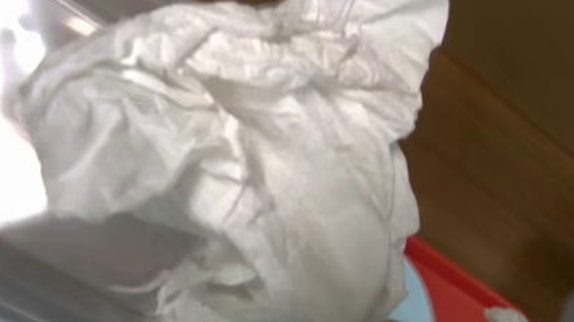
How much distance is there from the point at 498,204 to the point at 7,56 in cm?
43.1

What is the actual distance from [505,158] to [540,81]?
0.284 feet

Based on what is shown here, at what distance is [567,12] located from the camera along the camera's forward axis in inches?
12.10

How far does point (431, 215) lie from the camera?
0.399 m

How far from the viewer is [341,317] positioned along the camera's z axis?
82 mm

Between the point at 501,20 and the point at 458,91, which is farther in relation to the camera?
the point at 458,91

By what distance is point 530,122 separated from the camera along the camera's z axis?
0.446 metres

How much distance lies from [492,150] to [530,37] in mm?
125

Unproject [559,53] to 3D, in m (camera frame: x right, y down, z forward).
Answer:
(0.225, -0.089, 0.344)

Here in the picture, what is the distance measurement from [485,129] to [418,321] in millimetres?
201

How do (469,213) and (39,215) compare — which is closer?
(39,215)

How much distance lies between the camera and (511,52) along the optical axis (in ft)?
1.215

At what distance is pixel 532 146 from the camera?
1.464ft

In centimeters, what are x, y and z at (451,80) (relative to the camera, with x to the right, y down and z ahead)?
(16.5, -8.1, 42.9)

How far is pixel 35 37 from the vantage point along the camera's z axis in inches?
12.61

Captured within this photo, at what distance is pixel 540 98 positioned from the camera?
0.404m

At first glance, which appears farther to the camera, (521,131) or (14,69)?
(521,131)
